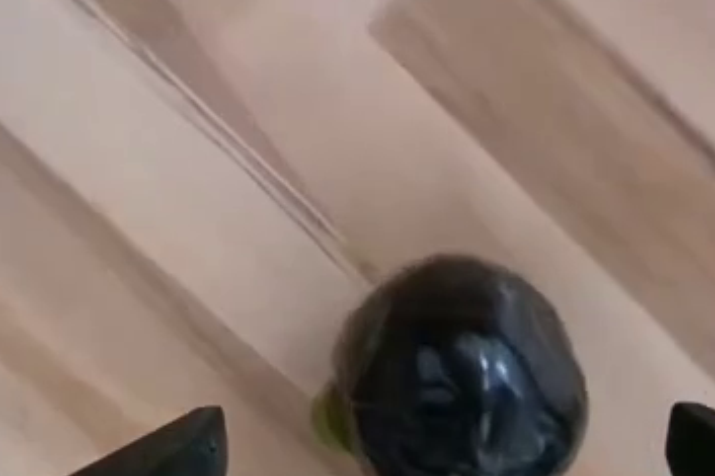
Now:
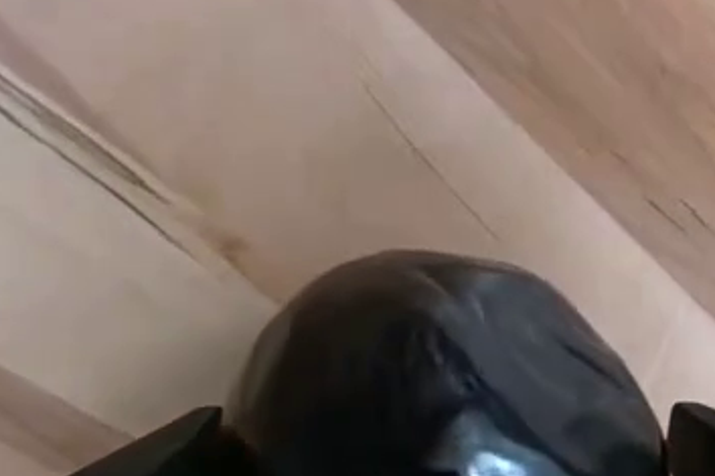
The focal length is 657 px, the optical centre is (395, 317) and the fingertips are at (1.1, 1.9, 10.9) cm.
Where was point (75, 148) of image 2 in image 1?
[294, 208]
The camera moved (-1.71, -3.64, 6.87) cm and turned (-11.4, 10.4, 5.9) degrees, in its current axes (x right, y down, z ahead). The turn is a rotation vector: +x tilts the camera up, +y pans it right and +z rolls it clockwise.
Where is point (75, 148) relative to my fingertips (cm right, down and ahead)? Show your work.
In image 1: (294, 208)
Lens distortion: small
Corrected for the turn = (294, 208) rotated by (11.4, -10.4, -5.9) degrees = (138, 77)
Shift in y = 77 − 148 = -71 px
Pixels from centre = 77 − 317 = -240 px
Depth = (focal length × move down − pixels from centre × move ahead) / shift = (657 × (-3.64) − (-240) × 6.87) / (-71) = (-2391.48 − (-1648.8)) / (-71) = -742.68 / (-71) = 10.5 cm
Right of the camera = (x − centre x) × depth / focal length = (75 − 395) × 10.5 / 657 = -5.1 cm
Down from the camera = (y − centre y) × depth / focal length = (148 − 317) × 10.5 / 657 = -2.7 cm
Offset = (right, down, depth) − fingertips = (-5.1, -2.7, 10.5) − (1.1, 1.9, 10.9) = (-6.2, -4.6, -0.4) cm
Would the fingertips close on that exact spot? no
